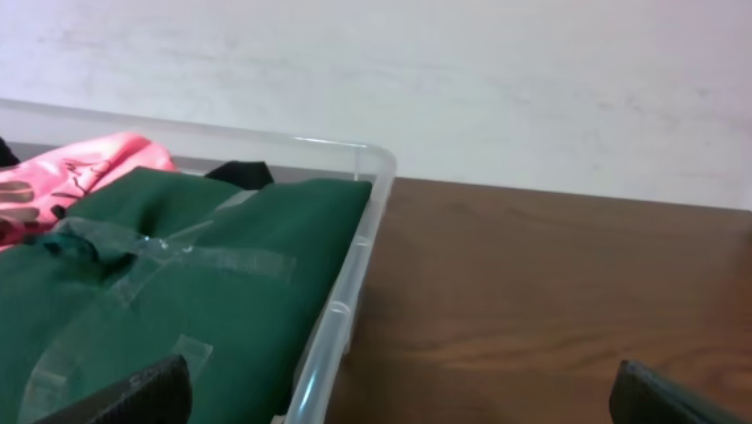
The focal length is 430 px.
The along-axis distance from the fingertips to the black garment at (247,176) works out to 24.5 cm.
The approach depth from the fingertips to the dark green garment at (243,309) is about 6.7 cm.
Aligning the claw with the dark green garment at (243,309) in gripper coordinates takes 6.1 cm left and 2.4 cm down.
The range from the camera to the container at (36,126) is 33.5 cm.
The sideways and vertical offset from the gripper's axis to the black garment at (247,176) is 11.9 cm left and 2.3 cm down.
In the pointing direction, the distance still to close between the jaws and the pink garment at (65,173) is 15.9 cm.
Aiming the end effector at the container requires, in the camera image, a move up.
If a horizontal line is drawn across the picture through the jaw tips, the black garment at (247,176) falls above it.
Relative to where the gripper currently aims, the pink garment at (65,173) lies 19.0 cm left and 0.4 cm up.
